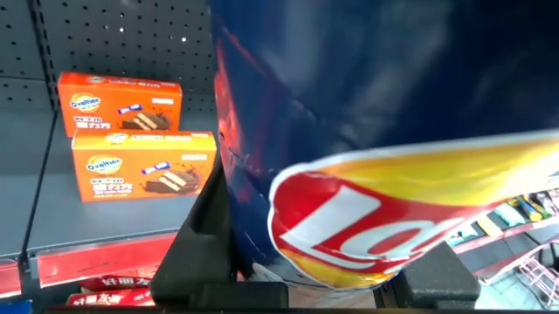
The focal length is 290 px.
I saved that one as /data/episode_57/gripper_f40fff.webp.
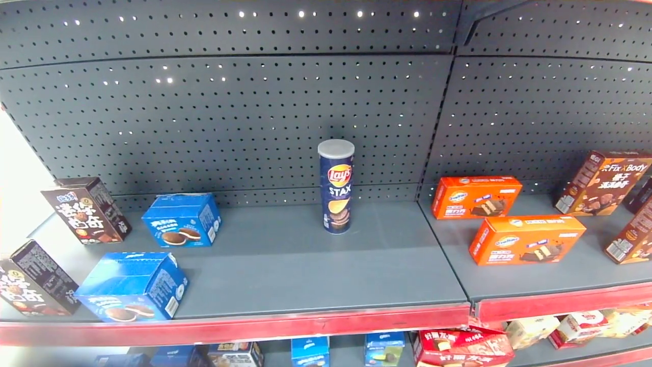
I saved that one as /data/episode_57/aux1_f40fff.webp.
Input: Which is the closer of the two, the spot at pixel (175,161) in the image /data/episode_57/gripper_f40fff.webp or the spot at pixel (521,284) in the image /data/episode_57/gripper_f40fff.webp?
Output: spot at pixel (175,161) in the image /data/episode_57/gripper_f40fff.webp
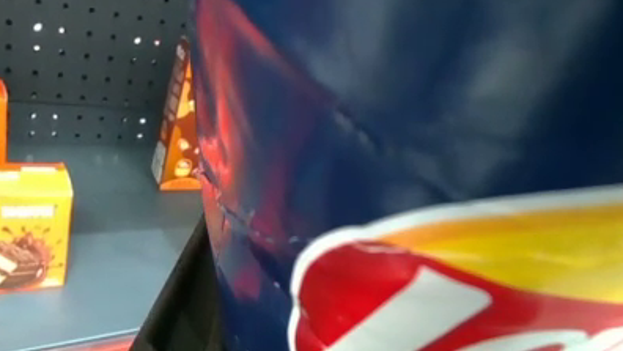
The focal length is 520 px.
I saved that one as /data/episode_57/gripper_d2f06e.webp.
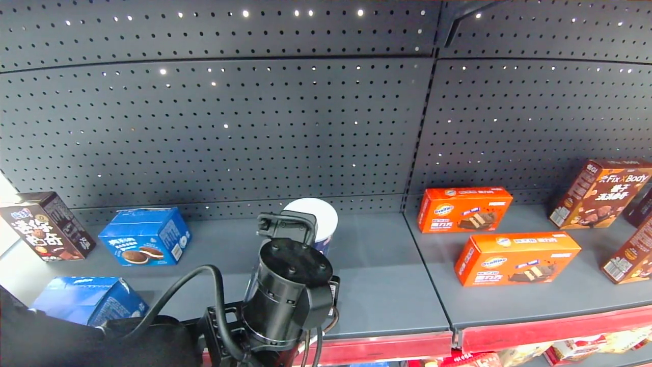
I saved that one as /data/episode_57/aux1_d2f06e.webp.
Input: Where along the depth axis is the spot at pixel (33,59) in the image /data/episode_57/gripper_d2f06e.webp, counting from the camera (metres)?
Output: 0.510
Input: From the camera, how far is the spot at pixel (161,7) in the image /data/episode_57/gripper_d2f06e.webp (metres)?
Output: 0.543
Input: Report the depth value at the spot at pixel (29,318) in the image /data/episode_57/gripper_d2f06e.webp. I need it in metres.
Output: 0.377
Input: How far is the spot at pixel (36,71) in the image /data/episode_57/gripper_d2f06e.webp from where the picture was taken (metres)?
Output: 0.520
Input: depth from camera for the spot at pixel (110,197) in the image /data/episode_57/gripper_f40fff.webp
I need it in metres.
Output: 0.393
